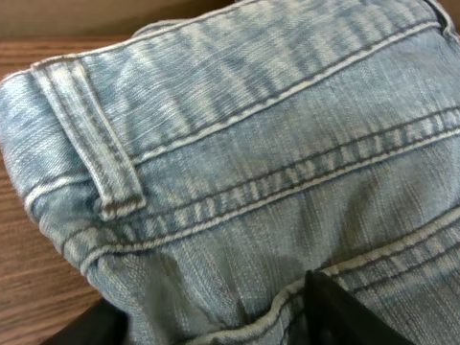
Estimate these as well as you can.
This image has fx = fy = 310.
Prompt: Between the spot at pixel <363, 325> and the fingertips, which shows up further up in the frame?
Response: The fingertips

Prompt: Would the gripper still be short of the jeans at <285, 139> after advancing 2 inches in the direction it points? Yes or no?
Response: No

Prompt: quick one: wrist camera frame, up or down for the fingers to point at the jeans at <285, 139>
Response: Up

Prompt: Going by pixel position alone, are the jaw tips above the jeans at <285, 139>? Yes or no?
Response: No

